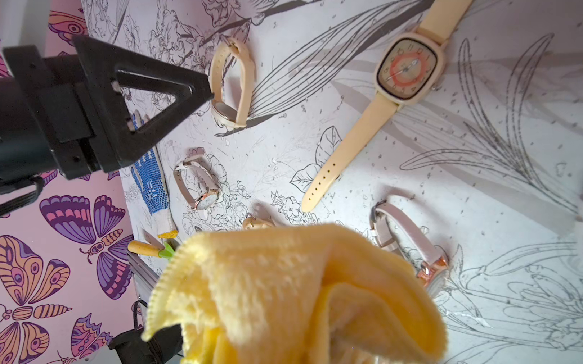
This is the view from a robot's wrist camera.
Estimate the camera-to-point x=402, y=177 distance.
0.173 m
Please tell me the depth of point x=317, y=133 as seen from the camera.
0.205 m
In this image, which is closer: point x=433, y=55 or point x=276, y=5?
point x=433, y=55
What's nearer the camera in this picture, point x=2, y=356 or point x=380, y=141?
point x=380, y=141
